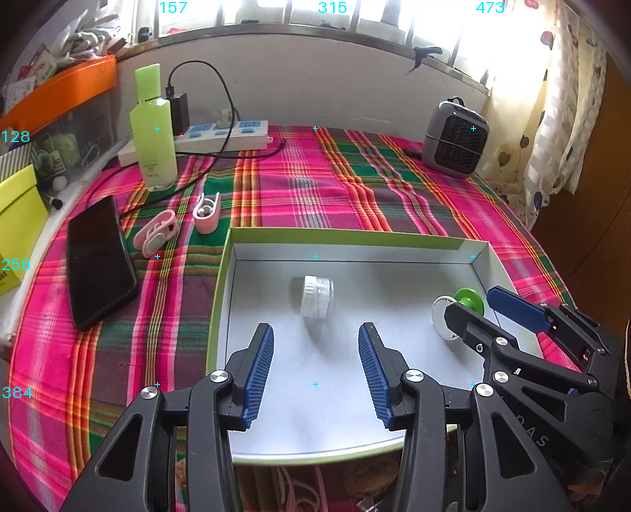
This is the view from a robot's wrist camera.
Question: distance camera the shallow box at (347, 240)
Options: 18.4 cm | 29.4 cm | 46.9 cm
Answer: 18.4 cm

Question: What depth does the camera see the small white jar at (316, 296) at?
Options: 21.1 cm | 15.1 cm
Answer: 15.1 cm

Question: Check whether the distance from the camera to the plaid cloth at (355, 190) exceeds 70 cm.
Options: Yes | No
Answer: No

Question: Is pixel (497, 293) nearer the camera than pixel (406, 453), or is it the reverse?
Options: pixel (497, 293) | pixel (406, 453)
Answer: pixel (406, 453)

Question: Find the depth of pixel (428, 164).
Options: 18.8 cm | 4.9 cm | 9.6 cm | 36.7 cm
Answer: 36.7 cm

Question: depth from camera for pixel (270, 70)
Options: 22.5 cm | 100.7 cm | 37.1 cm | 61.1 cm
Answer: 37.1 cm

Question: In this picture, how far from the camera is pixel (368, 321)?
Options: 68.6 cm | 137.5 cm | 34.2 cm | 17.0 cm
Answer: 17.0 cm

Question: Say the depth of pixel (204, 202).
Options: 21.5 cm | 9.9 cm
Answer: 21.5 cm

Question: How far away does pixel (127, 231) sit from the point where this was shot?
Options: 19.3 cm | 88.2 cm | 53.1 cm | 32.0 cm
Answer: 19.3 cm

